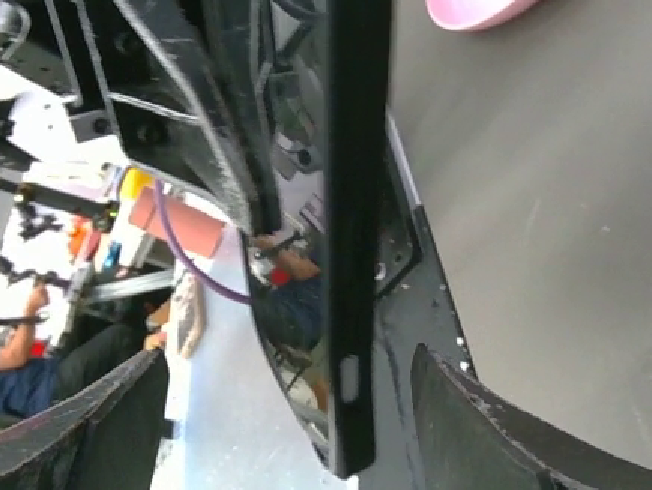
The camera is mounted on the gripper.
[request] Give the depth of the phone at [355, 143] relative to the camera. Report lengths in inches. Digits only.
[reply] 3.7
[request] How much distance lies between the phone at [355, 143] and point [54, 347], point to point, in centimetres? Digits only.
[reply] 305.4
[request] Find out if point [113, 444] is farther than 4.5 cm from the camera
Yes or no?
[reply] yes
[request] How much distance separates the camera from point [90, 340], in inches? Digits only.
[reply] 113.8
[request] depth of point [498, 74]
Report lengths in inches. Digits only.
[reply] 16.3
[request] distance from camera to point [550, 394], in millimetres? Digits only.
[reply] 283
